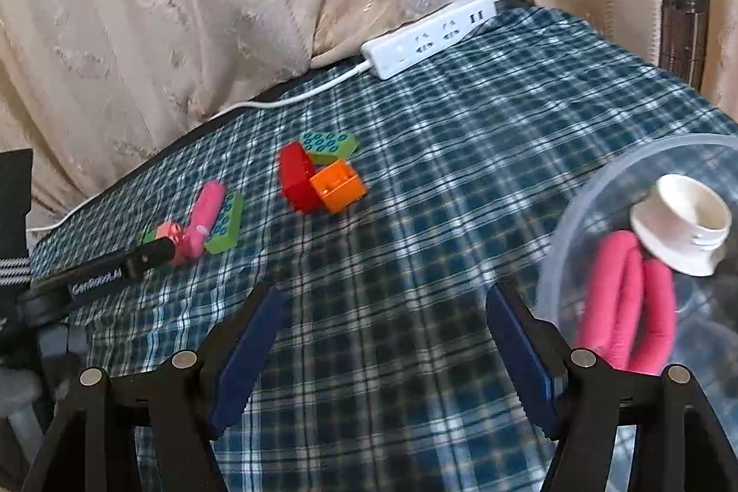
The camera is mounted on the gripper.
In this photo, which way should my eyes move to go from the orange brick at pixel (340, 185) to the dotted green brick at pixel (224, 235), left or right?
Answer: left
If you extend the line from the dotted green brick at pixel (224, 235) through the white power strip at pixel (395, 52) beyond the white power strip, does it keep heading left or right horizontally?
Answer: right
